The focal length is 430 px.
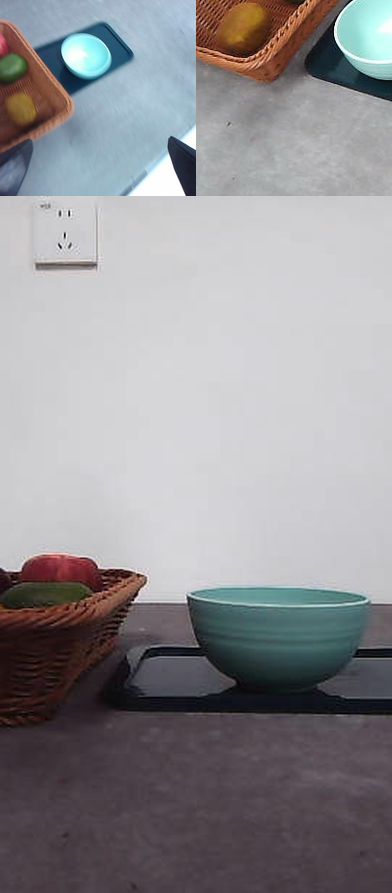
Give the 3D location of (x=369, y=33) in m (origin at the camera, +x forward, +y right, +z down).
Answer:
(0.500, 0.087, -0.075)

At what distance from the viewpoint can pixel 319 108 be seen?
0.48 meters

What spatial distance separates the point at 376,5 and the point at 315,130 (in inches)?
6.37

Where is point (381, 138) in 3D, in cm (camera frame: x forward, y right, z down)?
(43.2, 8.7, 4.1)

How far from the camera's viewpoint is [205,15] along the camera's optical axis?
0.61 metres

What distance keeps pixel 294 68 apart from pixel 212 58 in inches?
3.95

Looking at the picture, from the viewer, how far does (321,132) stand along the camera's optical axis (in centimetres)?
46.1

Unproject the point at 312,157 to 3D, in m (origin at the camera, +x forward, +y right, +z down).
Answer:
(0.444, 0.019, 0.061)

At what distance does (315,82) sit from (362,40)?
74 millimetres

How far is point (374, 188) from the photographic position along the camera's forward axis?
15.71 inches

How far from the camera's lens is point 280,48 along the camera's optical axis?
49.3 centimetres

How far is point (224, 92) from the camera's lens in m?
0.55

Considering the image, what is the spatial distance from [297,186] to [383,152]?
0.09 meters

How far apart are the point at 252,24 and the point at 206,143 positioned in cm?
15.3

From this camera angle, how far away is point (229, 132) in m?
0.50

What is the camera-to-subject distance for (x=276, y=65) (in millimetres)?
518

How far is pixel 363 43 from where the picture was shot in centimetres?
49.4

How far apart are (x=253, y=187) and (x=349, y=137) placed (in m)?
0.11
